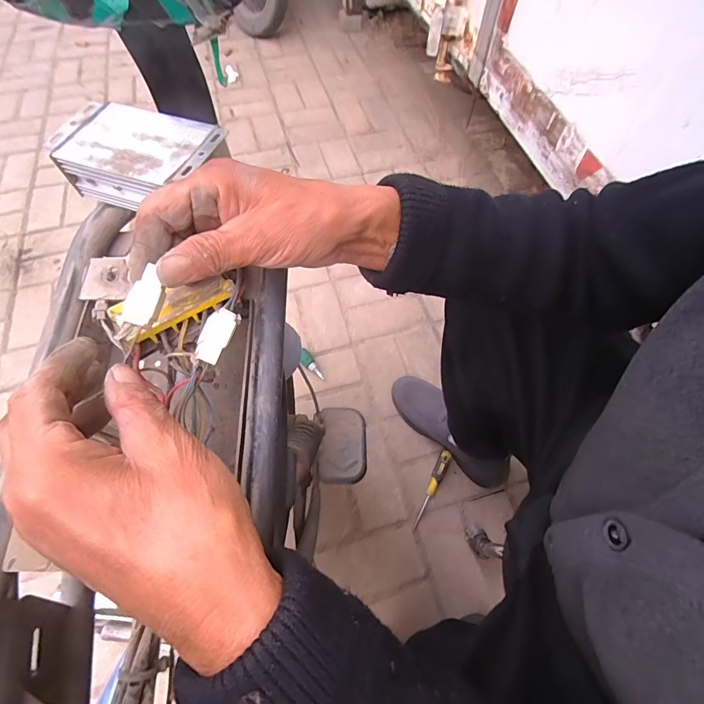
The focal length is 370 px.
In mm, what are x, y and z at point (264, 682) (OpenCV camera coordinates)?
(-29, 108, 122)

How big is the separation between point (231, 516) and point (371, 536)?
0.639 m

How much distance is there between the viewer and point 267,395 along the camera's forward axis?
0.799 ft

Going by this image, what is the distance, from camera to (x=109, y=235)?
0.303 m

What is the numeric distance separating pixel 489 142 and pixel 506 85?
1.651 ft

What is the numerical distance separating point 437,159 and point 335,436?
3.935ft

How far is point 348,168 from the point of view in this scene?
121.1cm

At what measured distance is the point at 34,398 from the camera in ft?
0.501

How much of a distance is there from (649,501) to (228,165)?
302mm

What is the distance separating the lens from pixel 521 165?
4.205 ft

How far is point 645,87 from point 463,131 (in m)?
0.926

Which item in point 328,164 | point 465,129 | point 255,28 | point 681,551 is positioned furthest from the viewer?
point 255,28

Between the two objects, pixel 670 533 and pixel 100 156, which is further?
pixel 100 156

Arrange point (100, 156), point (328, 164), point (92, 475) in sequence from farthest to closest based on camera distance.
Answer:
point (328, 164)
point (100, 156)
point (92, 475)

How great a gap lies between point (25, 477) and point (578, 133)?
907 millimetres

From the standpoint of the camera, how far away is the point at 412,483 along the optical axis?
764mm

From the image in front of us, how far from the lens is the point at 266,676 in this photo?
0.123 meters

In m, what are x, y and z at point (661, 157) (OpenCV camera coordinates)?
(0.488, -0.307, 0.590)

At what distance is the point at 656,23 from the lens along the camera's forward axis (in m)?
0.619

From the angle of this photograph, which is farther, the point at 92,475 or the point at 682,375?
the point at 682,375

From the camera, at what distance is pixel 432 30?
1.014m

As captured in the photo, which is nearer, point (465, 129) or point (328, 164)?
point (328, 164)

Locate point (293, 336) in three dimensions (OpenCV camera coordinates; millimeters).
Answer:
(-79, -21, 502)
